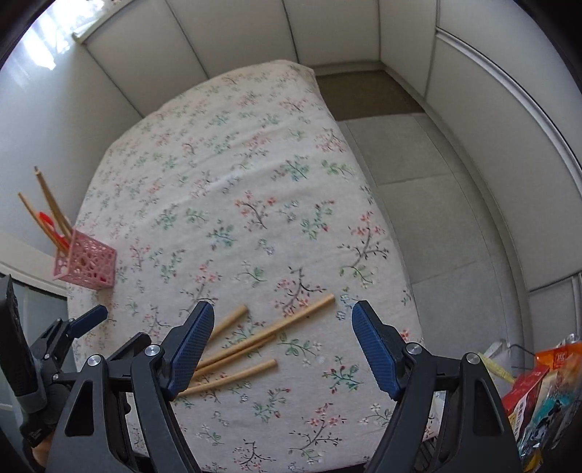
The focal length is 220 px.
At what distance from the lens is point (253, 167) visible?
30.1 cm

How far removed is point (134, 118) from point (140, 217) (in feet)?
2.824

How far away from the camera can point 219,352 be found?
9.04 inches

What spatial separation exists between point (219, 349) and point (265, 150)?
279 mm

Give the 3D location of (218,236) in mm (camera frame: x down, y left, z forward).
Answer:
(-12, 84, 279)

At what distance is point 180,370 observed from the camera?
0.069 meters

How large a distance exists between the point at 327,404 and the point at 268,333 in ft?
0.334

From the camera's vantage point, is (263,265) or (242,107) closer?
(263,265)

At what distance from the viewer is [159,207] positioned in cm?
32.6

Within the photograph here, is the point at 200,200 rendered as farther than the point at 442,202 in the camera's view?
No

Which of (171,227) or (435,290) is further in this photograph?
(435,290)

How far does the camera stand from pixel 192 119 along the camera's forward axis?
0.395m

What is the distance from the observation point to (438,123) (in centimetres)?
60.8

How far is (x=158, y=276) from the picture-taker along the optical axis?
27.9 cm

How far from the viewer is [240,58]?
69.1 cm

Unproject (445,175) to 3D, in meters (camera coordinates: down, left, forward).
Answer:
(-0.231, -0.528, 0.567)

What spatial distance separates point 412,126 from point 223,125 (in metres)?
0.707
